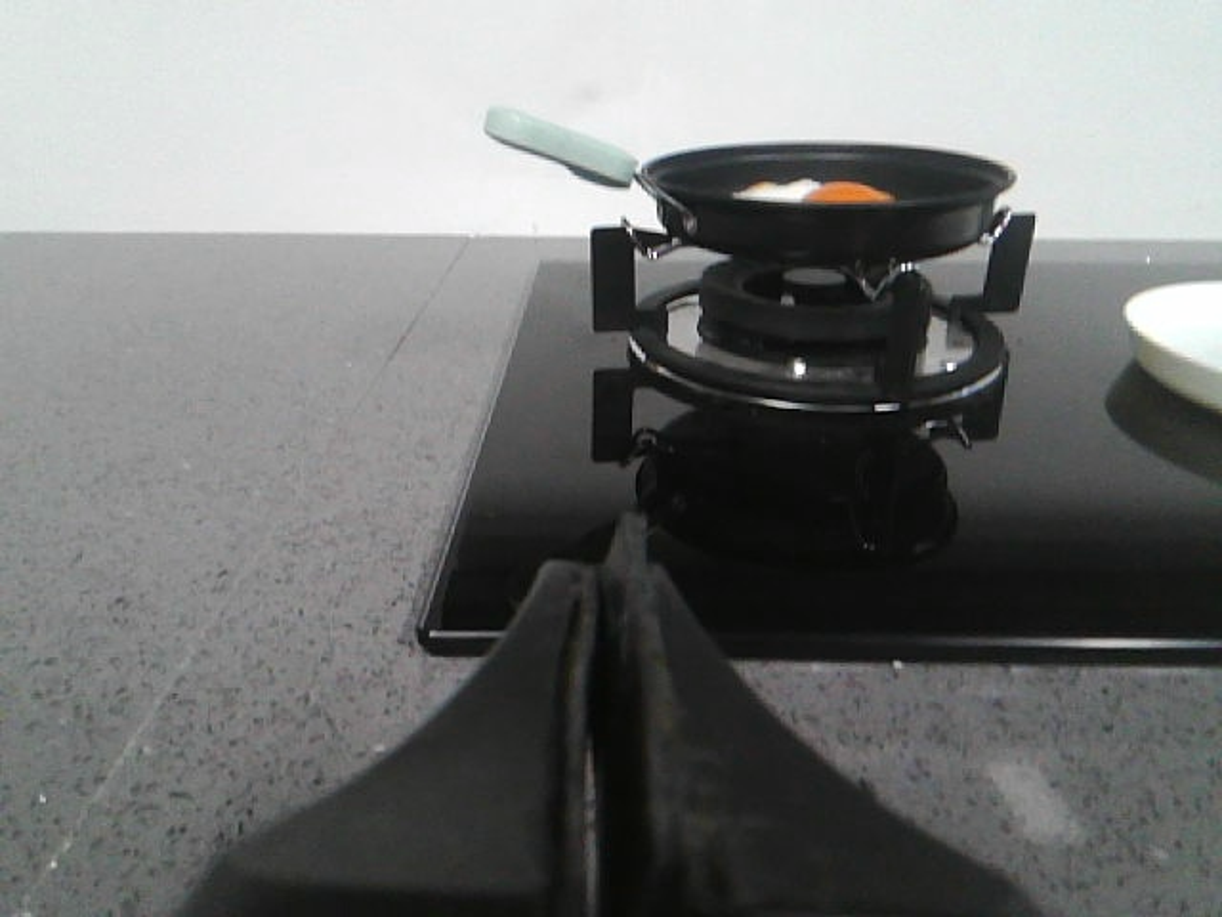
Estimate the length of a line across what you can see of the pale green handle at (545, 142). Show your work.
True size: about 6.2 cm
Endpoints: (485, 120), (635, 176)
Size in pixels = sqrt((635 - 485)^2 + (176 - 120)^2) = 160 px
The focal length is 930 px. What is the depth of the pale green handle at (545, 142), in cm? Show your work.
Depth = focal length * true size / size in pixels = 930 * 6.2 / 160 = 36.0 cm
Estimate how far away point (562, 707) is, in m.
0.08
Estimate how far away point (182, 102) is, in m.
0.68
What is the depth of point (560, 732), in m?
0.08
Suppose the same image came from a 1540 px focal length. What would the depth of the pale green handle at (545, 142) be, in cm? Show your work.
Depth = focal length * true size / size in pixels = 1540 * 6.2 / 160 = 59.7 cm
